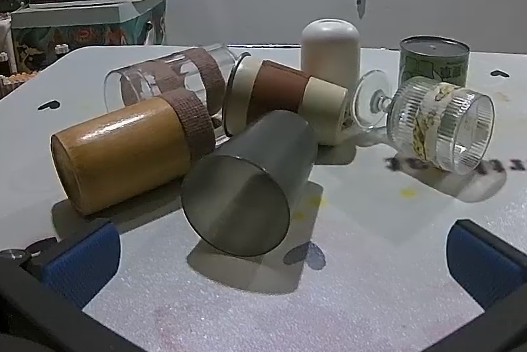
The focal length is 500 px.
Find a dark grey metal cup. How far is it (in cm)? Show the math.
Pixel: (242, 191)
Opposite edges: (227, 141), (288, 230)
Span in the image = √((288 - 227)² + (230 - 141)²) = 108 px
Actual span ≈ 6.8 cm
Depth = focal length · actual span / span in the image = 500 · 6.8 / 108 = 31.5 cm
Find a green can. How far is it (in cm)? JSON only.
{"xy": [441, 59], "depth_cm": 45.6}
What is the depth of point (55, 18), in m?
1.094
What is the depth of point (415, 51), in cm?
47.1
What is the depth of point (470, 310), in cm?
26.6
